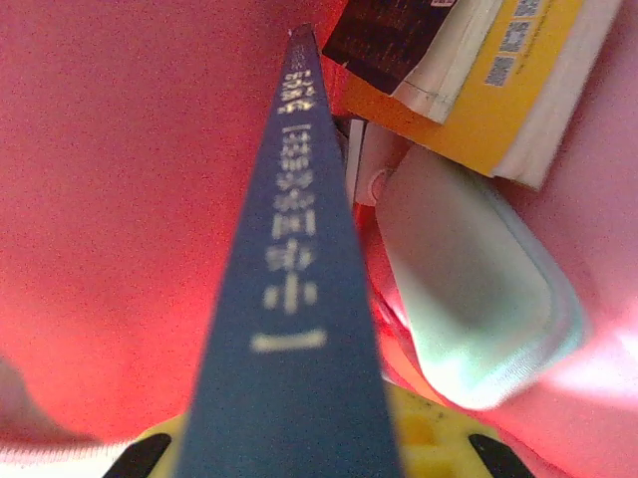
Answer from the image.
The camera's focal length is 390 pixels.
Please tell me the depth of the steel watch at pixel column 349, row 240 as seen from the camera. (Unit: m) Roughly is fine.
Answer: steel watch not found
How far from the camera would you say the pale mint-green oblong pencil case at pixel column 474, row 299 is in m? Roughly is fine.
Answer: about 0.18m
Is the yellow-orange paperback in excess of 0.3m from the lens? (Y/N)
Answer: N
